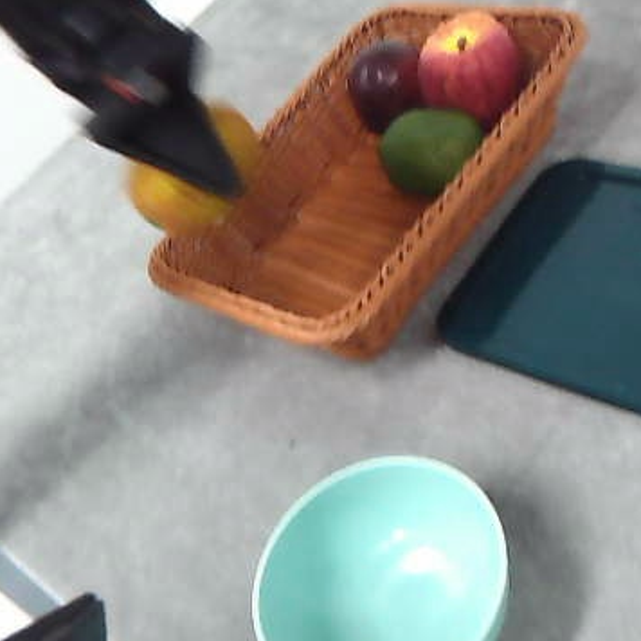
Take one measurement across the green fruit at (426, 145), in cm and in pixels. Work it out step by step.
Actual span ≈ 6.1 cm
Edges: (394, 185), (456, 110)
Apparent span = √((456 - 394)² + (185 - 110)²) = 97 px
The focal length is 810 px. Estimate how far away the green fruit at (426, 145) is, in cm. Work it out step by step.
Distance = focal length × actual span / apparent span = 810 × 6.1 / 97 = 50.9 cm
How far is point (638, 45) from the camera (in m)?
0.587
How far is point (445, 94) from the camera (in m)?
0.528
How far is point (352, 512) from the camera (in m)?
0.419
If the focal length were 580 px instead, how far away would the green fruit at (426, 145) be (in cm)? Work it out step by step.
Distance = focal length × actual span / apparent span = 580 × 6.1 / 97 = 36.5 cm
